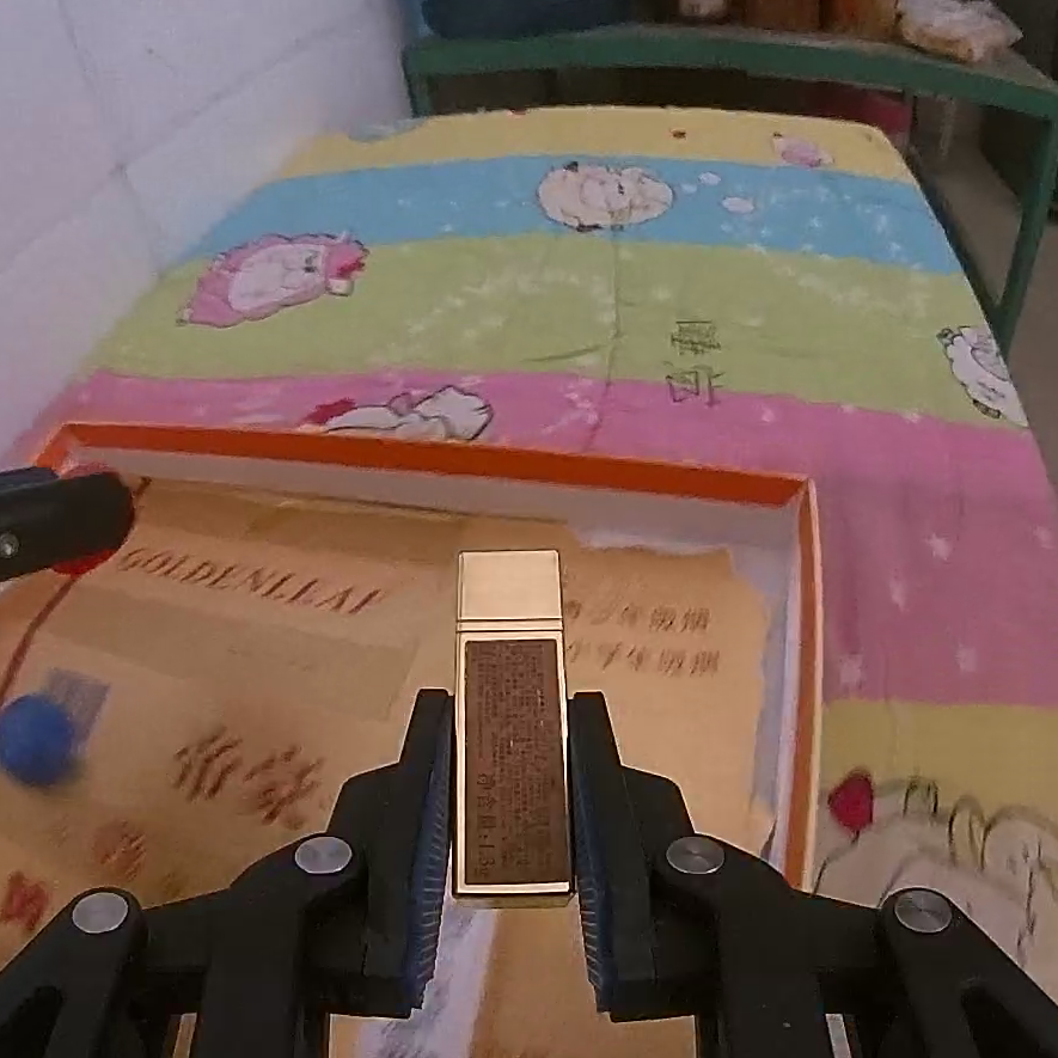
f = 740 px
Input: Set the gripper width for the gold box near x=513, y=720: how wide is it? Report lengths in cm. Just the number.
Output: 1.7
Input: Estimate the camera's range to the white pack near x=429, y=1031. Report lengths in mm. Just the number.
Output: 140
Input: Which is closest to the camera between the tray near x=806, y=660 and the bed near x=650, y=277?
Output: tray
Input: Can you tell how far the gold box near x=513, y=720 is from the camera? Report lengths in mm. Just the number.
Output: 112
